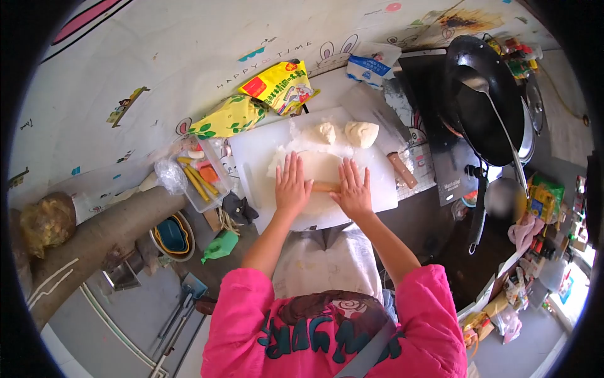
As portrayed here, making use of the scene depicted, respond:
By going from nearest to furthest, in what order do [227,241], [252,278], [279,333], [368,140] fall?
[279,333]
[252,278]
[368,140]
[227,241]

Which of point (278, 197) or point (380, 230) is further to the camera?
point (278, 197)

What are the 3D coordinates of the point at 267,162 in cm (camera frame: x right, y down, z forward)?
(-10.4, -10.2, 52.8)

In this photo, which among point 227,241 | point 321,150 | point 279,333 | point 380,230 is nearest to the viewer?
point 279,333

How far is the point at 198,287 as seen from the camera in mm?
1474

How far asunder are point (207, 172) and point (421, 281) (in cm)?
59.8

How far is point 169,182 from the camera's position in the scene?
1.549ft

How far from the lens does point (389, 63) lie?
0.362 m

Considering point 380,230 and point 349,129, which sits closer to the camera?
point 380,230

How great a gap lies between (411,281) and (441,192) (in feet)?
1.012

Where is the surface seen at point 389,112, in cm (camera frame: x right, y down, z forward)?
(23.7, -24.3, 46.7)

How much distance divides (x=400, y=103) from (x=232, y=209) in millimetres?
591

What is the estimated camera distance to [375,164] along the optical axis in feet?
1.666

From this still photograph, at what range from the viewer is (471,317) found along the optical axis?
731 mm

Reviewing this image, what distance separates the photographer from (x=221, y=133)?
39.2 cm

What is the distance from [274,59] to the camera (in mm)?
282

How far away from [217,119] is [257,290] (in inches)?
13.23

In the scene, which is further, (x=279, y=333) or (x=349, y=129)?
(x=349, y=129)

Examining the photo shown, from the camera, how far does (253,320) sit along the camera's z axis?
0.237 metres

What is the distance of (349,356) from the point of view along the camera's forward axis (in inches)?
7.84

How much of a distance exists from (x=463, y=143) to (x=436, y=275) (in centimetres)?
39.7

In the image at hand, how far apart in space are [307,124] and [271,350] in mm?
498

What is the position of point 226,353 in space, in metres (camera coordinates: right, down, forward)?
(-0.100, 0.194, 0.173)
